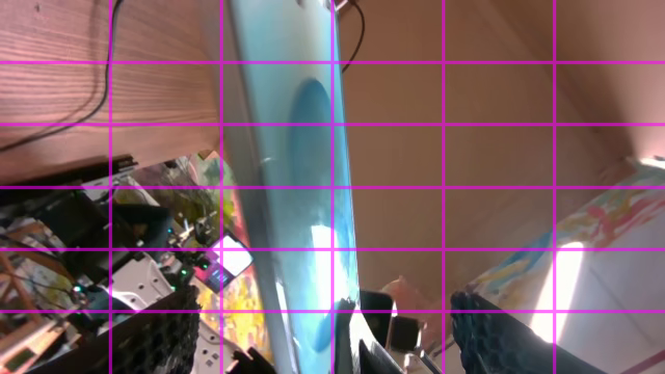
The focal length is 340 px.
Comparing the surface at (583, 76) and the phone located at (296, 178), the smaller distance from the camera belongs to the phone located at (296, 178).
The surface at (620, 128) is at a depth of 74 cm.
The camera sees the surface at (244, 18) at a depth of 7 cm.
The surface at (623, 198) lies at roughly 224 cm from the camera.
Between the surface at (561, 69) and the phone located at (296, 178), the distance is 88 cm.
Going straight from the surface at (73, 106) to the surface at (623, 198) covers 292 cm.
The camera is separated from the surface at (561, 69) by 75 cm.
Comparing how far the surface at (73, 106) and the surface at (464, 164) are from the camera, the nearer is the surface at (73, 106).
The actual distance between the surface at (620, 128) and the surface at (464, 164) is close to 33 cm.
